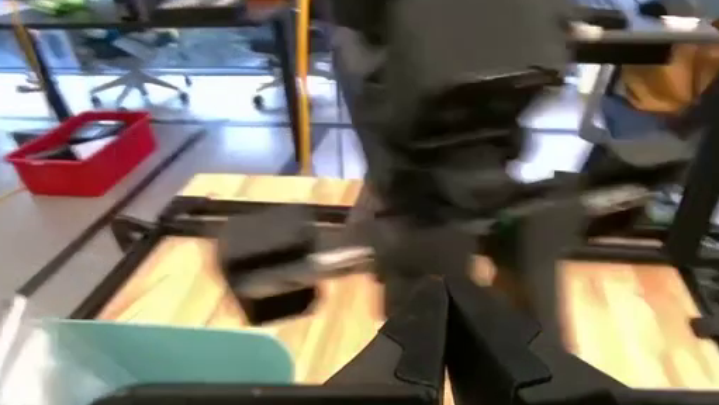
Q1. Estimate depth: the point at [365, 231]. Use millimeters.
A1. Its depth is about 162 millimeters.

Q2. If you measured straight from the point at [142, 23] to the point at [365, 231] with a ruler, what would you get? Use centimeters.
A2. Roughly 208.9 centimeters.

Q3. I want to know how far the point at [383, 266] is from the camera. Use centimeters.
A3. Roughly 15.5 centimeters from the viewpoint.

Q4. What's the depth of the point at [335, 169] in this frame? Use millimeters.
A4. Depth: 2323 millimeters.

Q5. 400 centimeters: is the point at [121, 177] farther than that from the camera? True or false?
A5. false

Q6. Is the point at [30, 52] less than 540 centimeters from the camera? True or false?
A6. true

